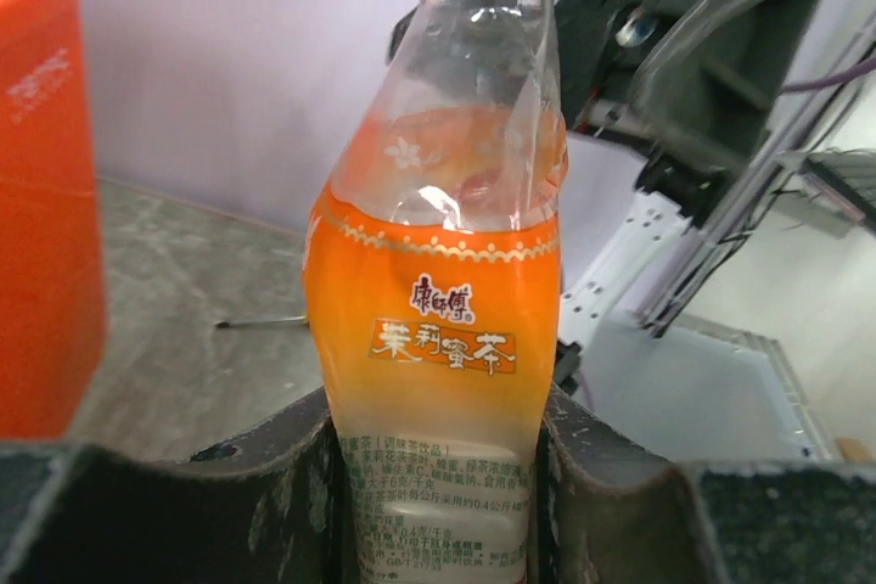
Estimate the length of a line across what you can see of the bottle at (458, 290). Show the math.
Actual size ≈ 4.4 cm
Edges: (305, 283), (559, 296)
Size in the image = √((559 - 305)² + (296 - 283)²) = 254 px
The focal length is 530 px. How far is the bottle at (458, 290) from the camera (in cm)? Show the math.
Distance = focal length · actual size / size in the image = 530 · 4.4 / 254 = 9.2 cm
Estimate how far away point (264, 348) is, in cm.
61.5
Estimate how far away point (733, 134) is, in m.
0.18
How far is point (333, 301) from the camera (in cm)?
8.9
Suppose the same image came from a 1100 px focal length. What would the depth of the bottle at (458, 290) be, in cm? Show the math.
Distance = focal length · actual size / size in the image = 1100 · 4.4 / 254 = 19.1 cm
